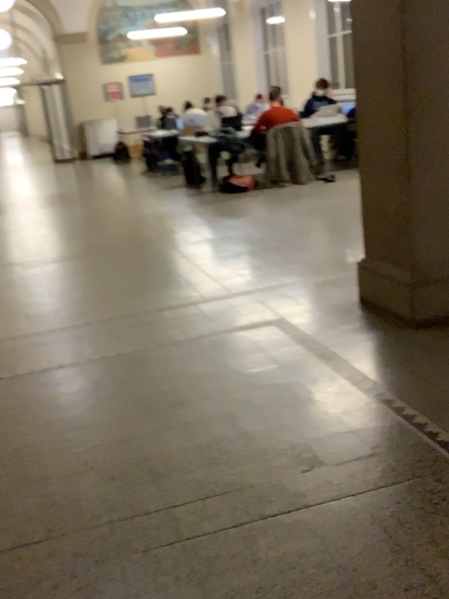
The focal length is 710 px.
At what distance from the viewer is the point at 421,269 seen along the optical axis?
12.8ft

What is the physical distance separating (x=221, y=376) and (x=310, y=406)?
0.59 meters

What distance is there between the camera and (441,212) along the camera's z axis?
381cm

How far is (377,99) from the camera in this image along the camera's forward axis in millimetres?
3755

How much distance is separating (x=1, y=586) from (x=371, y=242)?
2.83m

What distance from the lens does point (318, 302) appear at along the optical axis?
14.6 ft

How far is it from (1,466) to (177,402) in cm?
84

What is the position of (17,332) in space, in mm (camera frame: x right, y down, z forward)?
(-1333, 215, 4559)

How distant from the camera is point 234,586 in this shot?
2.05m

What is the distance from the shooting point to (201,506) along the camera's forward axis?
2459 mm

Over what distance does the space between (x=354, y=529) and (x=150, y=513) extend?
0.68 meters

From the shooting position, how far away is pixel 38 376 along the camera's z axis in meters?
3.82

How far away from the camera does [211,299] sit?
4.78 metres

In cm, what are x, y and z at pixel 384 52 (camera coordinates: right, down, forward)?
(81, -125, 365)

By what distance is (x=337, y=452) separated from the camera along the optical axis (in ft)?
8.90

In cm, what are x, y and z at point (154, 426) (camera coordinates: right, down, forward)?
(-30, 55, 309)
